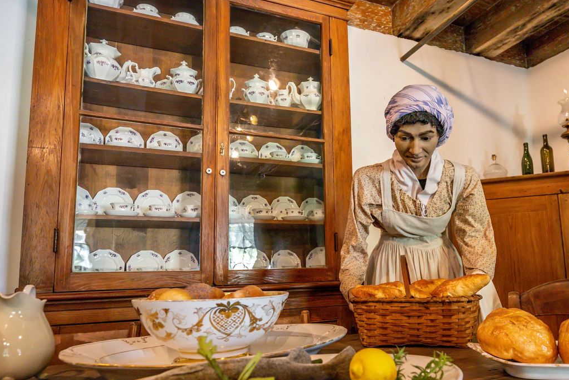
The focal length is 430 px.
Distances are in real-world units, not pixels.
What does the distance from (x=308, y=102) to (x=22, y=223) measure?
134 cm

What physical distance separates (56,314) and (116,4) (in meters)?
1.33

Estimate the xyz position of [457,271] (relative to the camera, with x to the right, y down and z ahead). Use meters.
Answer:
(0.68, 0.32, 1.59)

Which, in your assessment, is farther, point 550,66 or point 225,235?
point 550,66

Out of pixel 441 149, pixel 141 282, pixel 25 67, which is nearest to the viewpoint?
pixel 141 282

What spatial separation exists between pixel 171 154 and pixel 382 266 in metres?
1.06

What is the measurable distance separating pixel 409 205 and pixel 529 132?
2.20 m

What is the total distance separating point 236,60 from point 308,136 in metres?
0.52

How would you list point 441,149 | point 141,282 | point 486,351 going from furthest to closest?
1. point 441,149
2. point 141,282
3. point 486,351

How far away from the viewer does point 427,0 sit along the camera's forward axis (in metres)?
2.59

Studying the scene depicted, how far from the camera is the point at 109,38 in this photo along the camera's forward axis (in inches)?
81.7

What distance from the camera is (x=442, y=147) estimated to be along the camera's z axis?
9.47 ft

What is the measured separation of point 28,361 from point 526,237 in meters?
2.41

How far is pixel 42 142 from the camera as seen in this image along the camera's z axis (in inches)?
69.8

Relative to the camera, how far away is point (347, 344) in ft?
3.48

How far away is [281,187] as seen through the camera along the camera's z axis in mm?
2213

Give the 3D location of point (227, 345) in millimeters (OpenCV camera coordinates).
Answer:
(-98, 277, 772)

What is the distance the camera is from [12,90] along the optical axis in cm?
214

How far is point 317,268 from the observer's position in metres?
2.06

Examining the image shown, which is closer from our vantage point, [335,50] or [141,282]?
[141,282]

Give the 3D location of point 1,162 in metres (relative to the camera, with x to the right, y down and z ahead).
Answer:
(-1.21, -0.11, 2.07)

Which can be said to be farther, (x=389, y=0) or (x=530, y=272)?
(x=389, y=0)

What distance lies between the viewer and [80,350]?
0.85 meters
